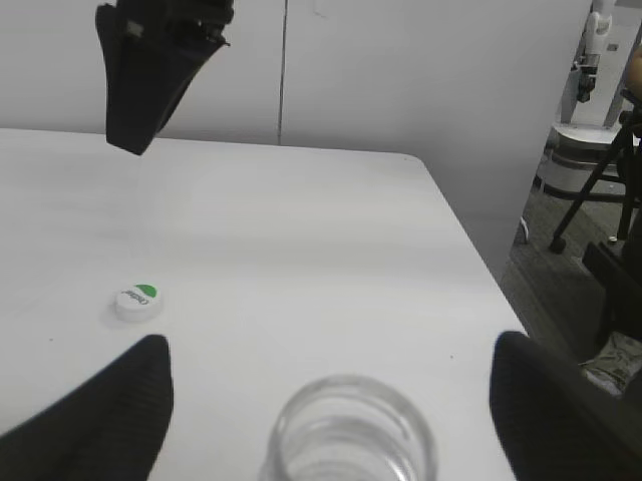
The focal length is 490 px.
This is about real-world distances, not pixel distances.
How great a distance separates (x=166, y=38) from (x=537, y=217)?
1970mm

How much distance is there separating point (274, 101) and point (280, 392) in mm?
472

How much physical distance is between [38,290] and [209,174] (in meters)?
0.252

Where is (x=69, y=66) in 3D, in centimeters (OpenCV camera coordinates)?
(-32.4, -20.3, 64.2)

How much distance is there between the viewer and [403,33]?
66.6cm

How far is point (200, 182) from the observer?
56.7 cm

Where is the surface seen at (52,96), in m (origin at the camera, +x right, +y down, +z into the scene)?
(-0.353, -0.168, 0.656)

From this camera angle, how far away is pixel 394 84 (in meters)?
0.701

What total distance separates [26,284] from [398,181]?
0.418 m

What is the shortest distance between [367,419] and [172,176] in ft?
1.241

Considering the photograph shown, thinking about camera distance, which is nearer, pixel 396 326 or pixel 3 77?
pixel 396 326

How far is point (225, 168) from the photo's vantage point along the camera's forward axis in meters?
0.608

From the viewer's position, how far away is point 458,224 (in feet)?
1.771

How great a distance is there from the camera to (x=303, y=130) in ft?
2.357

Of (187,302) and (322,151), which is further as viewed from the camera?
(322,151)

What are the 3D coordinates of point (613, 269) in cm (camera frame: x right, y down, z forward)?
(25.9, 4.0, 44.2)

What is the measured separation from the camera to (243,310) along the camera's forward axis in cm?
38.2

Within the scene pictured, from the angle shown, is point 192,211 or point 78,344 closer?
point 78,344

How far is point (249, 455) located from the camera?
0.275 metres

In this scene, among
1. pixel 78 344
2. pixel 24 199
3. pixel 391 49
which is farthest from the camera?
pixel 391 49

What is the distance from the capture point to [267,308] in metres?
0.385

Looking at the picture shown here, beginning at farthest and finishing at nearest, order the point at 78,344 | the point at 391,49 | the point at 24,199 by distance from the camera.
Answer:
the point at 391,49 → the point at 24,199 → the point at 78,344

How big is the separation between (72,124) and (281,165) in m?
0.294
